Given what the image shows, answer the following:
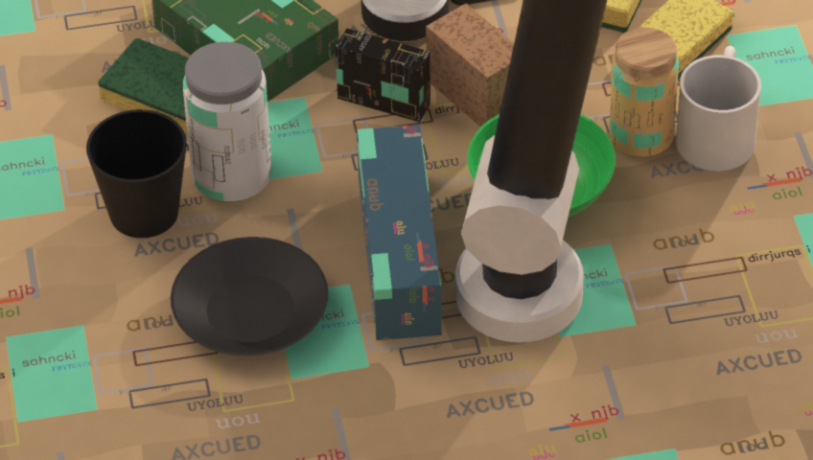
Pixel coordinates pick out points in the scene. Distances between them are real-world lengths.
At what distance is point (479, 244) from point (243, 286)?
0.25 metres

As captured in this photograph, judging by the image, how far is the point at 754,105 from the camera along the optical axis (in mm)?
2935

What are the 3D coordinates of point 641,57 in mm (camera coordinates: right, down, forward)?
(214, -157, 2912)

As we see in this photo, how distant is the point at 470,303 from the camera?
9.288 feet

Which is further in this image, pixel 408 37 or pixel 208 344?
pixel 408 37

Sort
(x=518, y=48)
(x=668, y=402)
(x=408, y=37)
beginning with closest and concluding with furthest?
(x=518, y=48)
(x=668, y=402)
(x=408, y=37)

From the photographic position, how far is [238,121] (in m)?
2.88

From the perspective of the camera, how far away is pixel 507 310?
2.82 meters

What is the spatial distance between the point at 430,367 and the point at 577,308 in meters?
0.14

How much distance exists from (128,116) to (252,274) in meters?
0.18

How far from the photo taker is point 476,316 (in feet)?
9.29

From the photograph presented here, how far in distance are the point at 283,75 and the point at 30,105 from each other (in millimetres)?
243

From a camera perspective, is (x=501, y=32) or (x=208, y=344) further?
(x=501, y=32)

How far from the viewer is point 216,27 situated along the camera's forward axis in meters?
3.05

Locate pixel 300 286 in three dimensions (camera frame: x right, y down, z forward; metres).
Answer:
(-0.095, 0.050, 2.877)

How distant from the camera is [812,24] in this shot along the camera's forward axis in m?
3.11

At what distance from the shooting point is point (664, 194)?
2959mm

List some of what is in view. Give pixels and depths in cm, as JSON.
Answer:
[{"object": "jar", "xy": [227, 122], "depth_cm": 287.6}, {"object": "plate", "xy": [249, 296], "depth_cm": 287.7}]
